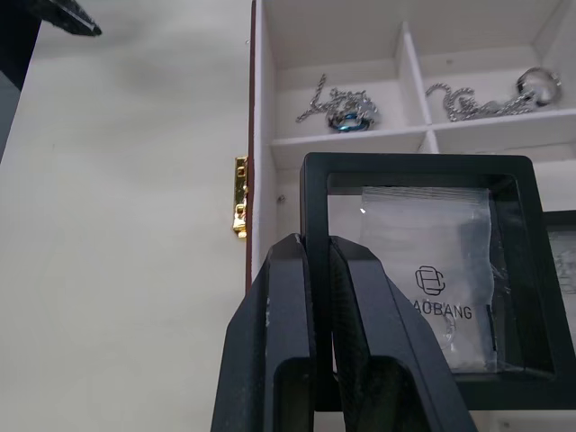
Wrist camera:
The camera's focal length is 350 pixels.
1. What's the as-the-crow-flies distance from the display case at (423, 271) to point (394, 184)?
0.028 m
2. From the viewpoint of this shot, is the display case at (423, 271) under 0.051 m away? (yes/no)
no
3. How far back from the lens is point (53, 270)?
0.203 m
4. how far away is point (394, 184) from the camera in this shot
0.111 m
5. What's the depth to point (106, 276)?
0.198 m
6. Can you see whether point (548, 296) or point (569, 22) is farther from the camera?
point (569, 22)
